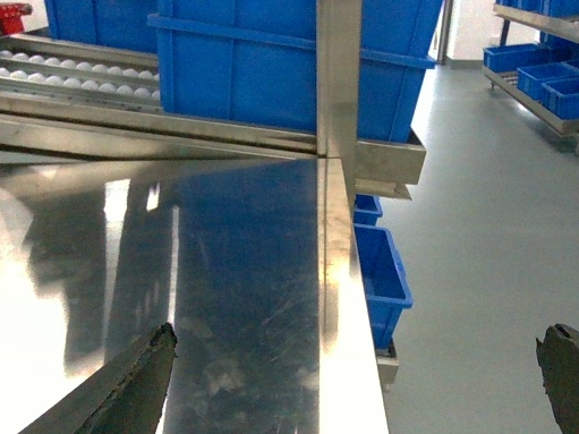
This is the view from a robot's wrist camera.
(1) How far into the scene is pixel (5, 146), counting from the camera?
Solution: Around 799 millimeters.
(2) I need the actual distance from pixel (195, 374) to pixel (391, 135), not the on-screen one.
Solution: Around 598 millimeters.
(3) What's the distance between pixel (5, 146) and pixel (299, 162)?
Solution: Around 503 millimeters.
